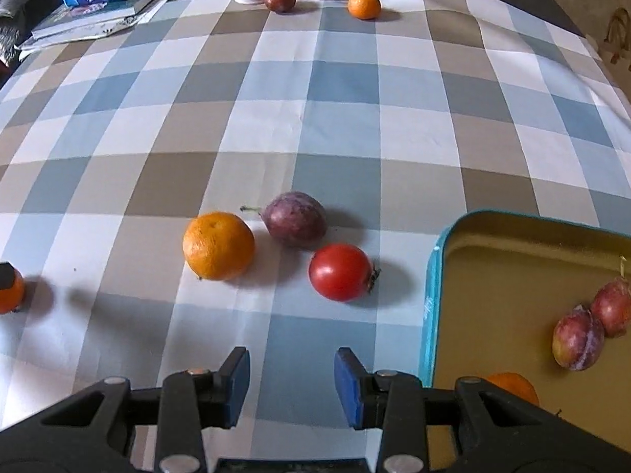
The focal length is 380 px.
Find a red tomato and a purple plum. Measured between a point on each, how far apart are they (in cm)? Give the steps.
Red tomato: pixel (339, 272), depth ≈ 21.1 cm
Purple plum: pixel (295, 219), depth ≈ 22.7 cm
Offset across the image ≈ 4.0 cm
Depth offset = 22.7 − 21.1 = 1.6 cm
Straight-line distance = √(offset across the image² + depth offset²) = √(4.0² + 1.6²) = 4.3 cm
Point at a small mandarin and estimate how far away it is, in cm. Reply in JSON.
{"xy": [364, 4], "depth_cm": 35.9}
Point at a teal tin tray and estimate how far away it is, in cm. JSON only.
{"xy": [431, 306], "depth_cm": 19.7}
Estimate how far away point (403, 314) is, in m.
0.227
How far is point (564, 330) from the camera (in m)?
0.187
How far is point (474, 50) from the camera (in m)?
0.346
